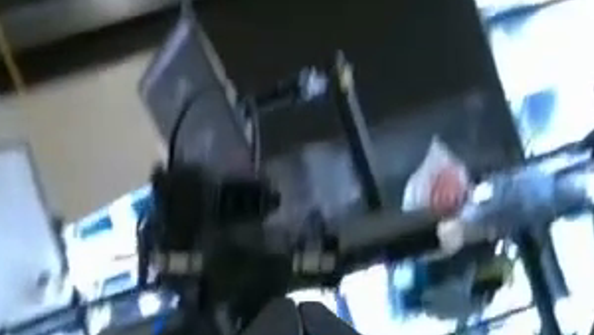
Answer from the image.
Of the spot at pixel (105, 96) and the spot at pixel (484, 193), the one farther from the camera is the spot at pixel (105, 96).
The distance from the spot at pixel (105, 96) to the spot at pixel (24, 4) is 0.66 m.
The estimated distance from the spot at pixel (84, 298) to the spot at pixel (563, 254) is 2.66 m.
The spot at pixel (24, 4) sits 3.49 m from the camera.
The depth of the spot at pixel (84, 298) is 3.45 m.
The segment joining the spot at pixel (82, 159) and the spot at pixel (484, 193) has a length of 2.13 m.
